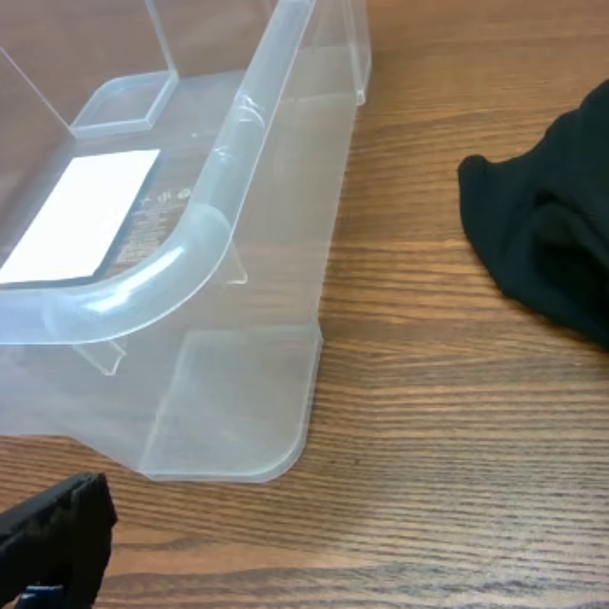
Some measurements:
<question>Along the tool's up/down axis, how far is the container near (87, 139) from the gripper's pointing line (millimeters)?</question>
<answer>Up: 5 millimetres</answer>
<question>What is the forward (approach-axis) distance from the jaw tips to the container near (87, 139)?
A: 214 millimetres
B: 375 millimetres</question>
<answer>B</answer>
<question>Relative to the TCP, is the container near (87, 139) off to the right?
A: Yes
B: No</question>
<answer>B</answer>
